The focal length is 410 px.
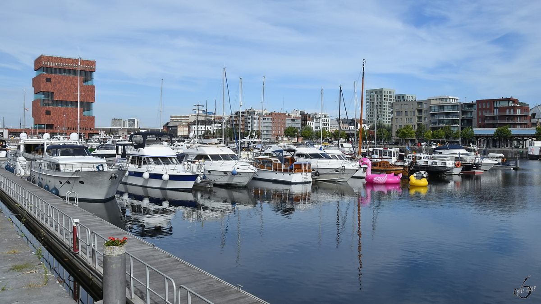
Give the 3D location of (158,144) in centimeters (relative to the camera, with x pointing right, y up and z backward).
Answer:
(-1117, 72, -4144)

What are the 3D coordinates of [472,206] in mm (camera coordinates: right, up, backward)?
(15003, -4014, -30703)

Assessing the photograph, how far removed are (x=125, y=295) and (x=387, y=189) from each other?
108 feet

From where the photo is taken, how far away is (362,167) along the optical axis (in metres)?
46.5

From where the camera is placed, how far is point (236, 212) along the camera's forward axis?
27.2 metres

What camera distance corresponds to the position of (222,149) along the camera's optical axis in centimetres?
3962

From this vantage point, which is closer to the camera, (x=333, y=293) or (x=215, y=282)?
(x=215, y=282)

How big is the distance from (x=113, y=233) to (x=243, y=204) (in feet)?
48.5

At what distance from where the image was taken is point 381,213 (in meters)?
27.4

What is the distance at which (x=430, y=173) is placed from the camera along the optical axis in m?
54.2

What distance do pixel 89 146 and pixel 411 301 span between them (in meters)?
68.1

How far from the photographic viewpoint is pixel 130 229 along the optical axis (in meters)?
22.1

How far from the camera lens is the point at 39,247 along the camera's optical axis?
17281 millimetres

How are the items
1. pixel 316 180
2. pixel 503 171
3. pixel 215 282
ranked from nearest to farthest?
pixel 215 282, pixel 316 180, pixel 503 171

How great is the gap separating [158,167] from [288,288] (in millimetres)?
23277

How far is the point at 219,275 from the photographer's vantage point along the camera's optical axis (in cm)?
1512

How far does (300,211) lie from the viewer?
2750cm

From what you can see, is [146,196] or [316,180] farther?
[316,180]

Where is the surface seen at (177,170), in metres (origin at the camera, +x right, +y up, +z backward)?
(-7.65, -1.53, -34.19)

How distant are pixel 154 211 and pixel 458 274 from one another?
1863cm

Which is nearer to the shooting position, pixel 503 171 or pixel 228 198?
pixel 228 198

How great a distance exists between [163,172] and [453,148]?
52.7 metres

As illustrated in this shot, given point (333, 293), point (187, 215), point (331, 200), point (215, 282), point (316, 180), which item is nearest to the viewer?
point (215, 282)
